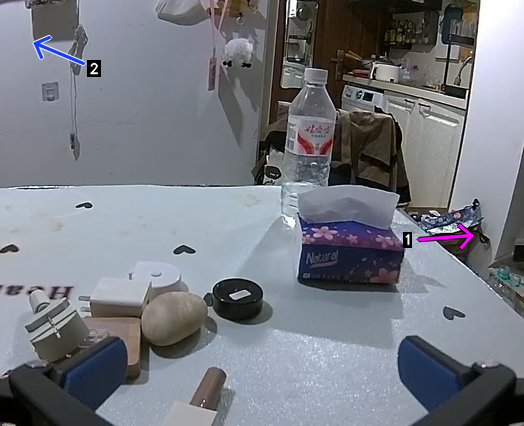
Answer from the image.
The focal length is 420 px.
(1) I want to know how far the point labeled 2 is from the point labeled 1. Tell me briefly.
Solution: Taking depth into account, the point labeled 2 and the point labeled 1 are 184.1 centimeters apart.
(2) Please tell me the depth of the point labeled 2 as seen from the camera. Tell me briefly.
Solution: Relative to the camera, the point labeled 2 sits at a depth of 107.2 centimeters.
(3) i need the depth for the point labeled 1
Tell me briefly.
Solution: In this image, the depth of the point labeled 1 is roughly 169.8 centimeters.
